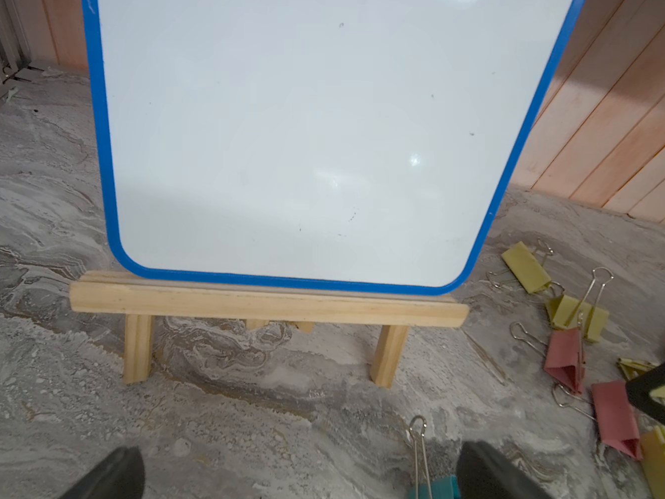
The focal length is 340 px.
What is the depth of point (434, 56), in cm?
15.0
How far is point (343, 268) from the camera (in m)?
0.191
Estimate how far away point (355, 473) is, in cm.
22.0
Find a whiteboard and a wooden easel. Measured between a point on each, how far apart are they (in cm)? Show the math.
Whiteboard: at (317, 99), depth ≈ 15.1 cm
Wooden easel: at (105, 290), depth ≈ 16.6 cm
Offset across the image ≈ 13.2 cm
Depth offset = 16.6 − 15.1 = 1.5 cm
Straight-line distance = √(offset across the image² + depth offset²) = √(13.2² + 1.5²) = 13.3 cm
